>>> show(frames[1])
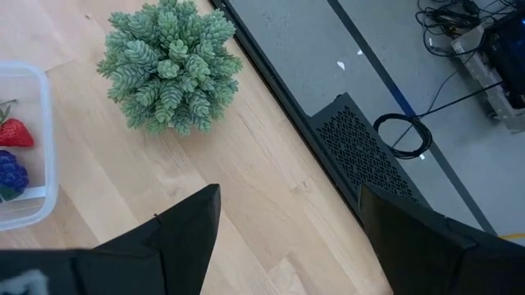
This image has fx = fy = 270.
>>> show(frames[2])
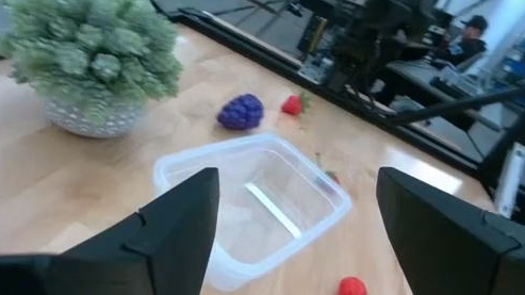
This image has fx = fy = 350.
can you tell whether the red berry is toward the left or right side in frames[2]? Right
